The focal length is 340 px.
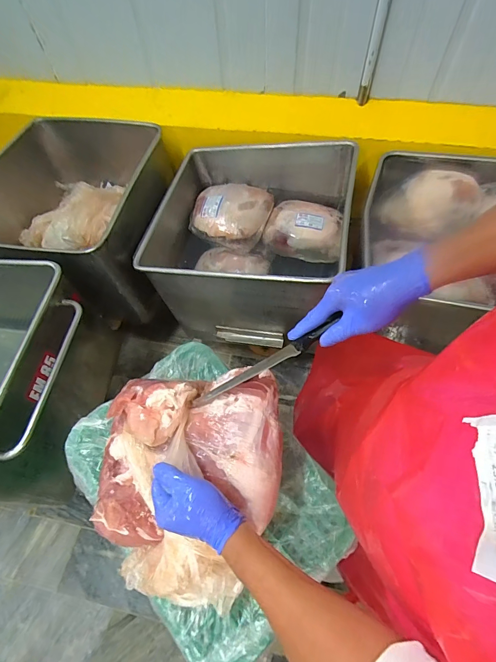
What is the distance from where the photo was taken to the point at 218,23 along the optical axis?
3.804 feet

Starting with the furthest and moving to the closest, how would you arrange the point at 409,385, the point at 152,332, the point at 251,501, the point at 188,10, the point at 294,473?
the point at 152,332 → the point at 188,10 → the point at 294,473 → the point at 251,501 → the point at 409,385

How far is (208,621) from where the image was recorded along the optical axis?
1.765 feet

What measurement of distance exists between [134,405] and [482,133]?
1563 millimetres

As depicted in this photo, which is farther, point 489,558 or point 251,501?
point 251,501

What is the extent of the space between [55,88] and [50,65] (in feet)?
0.261

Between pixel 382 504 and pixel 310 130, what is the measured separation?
144.7 centimetres

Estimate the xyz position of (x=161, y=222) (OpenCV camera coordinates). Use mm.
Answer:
(-328, -413, 1277)

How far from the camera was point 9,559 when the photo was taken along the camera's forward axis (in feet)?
3.930

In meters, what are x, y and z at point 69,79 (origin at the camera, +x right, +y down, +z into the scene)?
(-0.731, -1.032, 1.382)

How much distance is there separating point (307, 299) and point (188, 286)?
1.236ft

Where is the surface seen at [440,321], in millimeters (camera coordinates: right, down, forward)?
(667, -33, 1165)

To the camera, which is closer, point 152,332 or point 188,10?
point 188,10

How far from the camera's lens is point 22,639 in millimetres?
1065

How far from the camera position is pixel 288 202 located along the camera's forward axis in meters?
1.394

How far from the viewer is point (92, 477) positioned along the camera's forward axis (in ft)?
2.125

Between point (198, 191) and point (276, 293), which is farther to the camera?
point (198, 191)

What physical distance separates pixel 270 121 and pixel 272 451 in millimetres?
1261

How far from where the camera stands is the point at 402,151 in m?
1.201

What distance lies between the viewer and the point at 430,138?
4.426ft

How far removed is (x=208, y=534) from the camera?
1.341 feet

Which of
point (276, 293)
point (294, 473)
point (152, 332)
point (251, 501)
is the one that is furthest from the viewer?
point (152, 332)

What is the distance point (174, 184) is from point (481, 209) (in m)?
1.059
